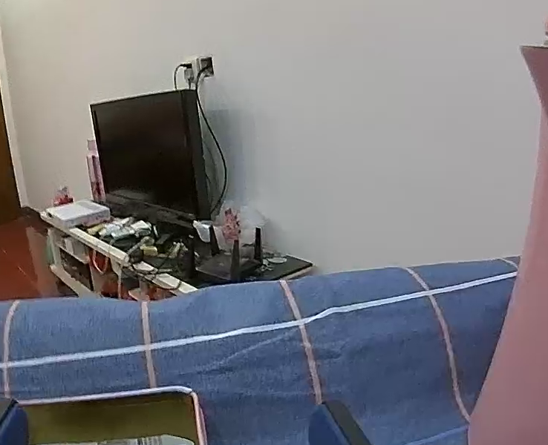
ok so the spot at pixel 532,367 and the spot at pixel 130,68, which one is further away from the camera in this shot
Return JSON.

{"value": "spot at pixel 130,68"}

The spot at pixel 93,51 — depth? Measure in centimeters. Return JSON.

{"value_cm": 218.1}

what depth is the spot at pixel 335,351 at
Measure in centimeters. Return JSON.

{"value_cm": 25.3}

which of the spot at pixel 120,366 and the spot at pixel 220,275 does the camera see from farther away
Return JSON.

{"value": "spot at pixel 220,275"}

